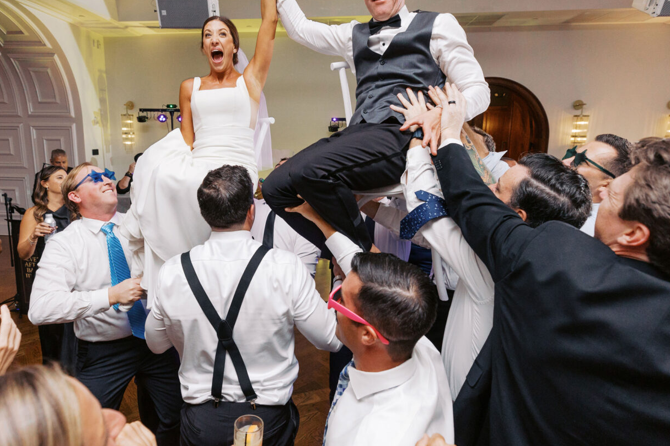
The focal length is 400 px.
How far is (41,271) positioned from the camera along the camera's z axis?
5.97ft

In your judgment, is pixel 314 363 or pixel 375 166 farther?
pixel 314 363

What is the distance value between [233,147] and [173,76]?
7.01 meters

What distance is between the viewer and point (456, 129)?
1343 mm

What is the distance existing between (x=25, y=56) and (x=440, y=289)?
781 cm

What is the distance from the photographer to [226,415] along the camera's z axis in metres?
1.60

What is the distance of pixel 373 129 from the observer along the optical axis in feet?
4.89

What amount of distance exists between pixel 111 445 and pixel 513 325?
0.85 meters

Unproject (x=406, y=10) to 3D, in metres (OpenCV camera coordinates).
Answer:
(0.30, -0.91, 1.68)

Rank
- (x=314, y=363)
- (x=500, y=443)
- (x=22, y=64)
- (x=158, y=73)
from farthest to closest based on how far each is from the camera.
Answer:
(x=158, y=73) > (x=22, y=64) > (x=314, y=363) > (x=500, y=443)

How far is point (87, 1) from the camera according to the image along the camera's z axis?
18.9 ft

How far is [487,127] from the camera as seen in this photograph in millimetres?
8838

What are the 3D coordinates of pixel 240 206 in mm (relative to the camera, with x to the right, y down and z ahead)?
(-384, -68, 1565)

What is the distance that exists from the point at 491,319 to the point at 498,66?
26.0ft

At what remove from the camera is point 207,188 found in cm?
157

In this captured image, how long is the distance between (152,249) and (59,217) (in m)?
1.60

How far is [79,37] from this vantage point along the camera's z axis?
673 centimetres

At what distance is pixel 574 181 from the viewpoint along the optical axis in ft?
4.05

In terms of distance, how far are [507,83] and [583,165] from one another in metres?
6.60

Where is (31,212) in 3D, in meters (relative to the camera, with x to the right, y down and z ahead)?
(-2.48, -0.09, 3.03)

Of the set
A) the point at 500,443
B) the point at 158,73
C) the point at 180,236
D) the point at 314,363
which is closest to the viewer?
the point at 500,443
